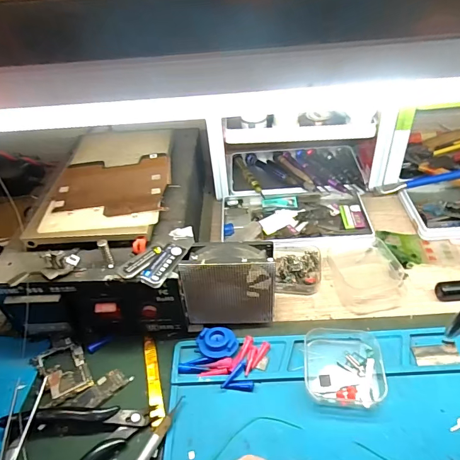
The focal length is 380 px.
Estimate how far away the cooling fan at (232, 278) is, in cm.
34.2
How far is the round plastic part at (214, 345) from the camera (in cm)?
34.1
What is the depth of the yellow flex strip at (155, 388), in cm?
33.0
